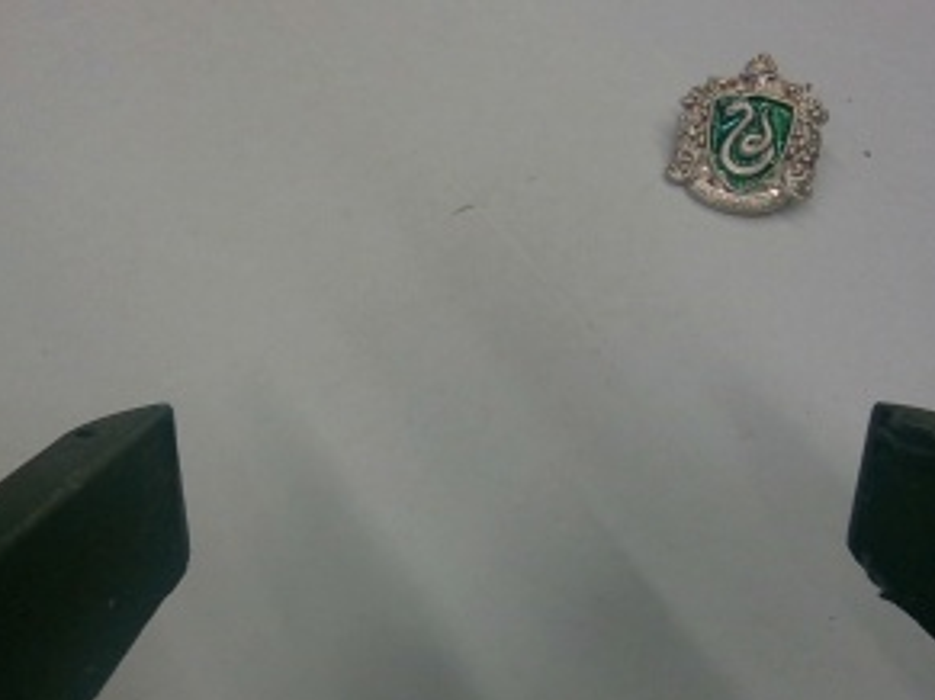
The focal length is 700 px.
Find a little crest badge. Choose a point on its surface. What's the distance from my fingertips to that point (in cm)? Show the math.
Where the fingertips would meet: pixel (510, 425), depth ≈ 11.2 cm
Little crest badge: pixel (753, 120), depth ≈ 16.5 cm
Ahead = object depth − fingertip depth = 16.5 − 11.2 = 5.3 cm
Right of the fingertips ≈ 6.2 cm
Down from the fingertips ≈ -6.9 cm
Total distance = √(ahead² + right² + down²) = √(5.3² + 6.2² + (-6.9)²) = 10.7 cm
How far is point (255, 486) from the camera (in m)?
0.138
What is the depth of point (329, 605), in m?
0.128
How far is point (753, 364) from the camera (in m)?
0.150
